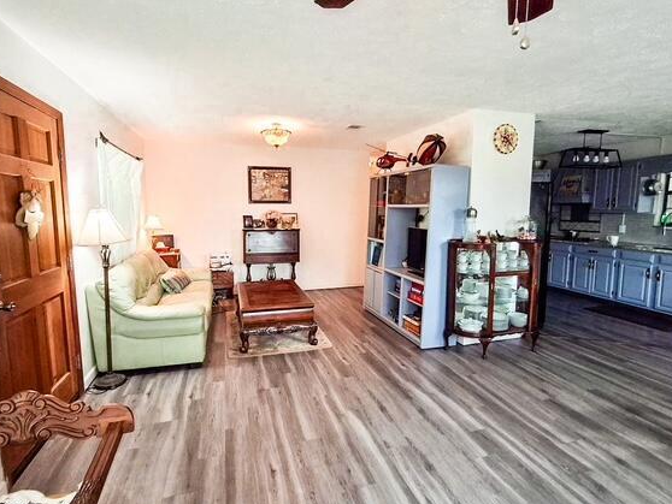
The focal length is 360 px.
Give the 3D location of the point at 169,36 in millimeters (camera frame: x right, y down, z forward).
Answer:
(-974, -1256, 2047)

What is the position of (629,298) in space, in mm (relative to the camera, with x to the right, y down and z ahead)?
(4211, 674, 5230)

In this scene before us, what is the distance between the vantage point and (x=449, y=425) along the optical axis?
2447 millimetres

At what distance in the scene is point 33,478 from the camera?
6.25 ft

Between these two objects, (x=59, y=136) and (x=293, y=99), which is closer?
(x=59, y=136)

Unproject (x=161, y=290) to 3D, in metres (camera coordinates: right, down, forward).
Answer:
(-2.02, 0.45, 4.09)

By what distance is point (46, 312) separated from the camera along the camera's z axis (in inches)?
91.0

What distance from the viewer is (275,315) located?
11.8 ft

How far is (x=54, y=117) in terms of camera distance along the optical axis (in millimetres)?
2435

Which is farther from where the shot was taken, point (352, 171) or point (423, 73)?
point (352, 171)

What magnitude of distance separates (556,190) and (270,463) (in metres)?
6.66

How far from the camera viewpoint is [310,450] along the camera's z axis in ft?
7.11

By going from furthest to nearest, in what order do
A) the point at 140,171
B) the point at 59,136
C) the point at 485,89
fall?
1. the point at 140,171
2. the point at 485,89
3. the point at 59,136

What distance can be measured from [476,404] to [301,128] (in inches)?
139

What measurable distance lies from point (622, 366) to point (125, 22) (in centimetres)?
471

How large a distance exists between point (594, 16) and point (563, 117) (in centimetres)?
235

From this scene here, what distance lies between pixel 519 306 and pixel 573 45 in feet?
8.83

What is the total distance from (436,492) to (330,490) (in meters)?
0.55

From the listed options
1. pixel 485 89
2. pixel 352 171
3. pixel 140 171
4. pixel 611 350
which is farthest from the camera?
pixel 352 171

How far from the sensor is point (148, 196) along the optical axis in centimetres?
541

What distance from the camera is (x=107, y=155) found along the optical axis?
3399mm

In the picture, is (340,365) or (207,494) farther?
(340,365)

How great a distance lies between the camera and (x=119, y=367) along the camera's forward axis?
3.06 m
